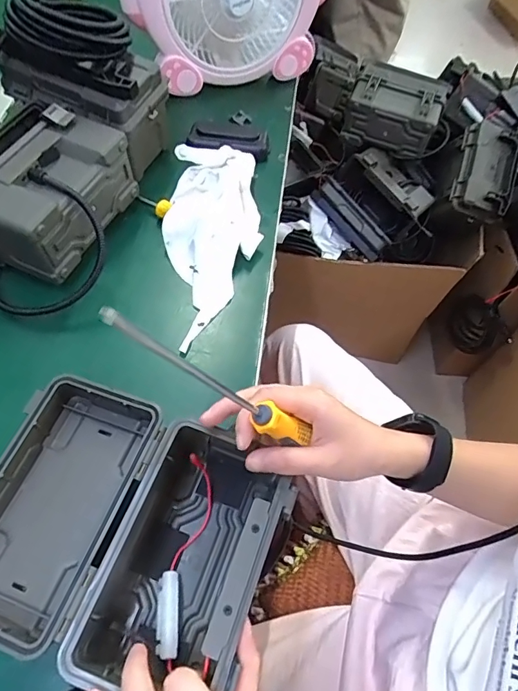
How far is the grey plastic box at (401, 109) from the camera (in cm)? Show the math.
Edge pixels: (348, 98), (437, 127)
Actual size ~ 17.2 cm
Apparent size = sqrt((437 - 348)**2 + (127 - 98)**2) = 94 px
Focal length ~ 450 px
Distance from the camera = focal length * actual size / apparent size = 450 * 17.2 / 94 = 82.3 cm
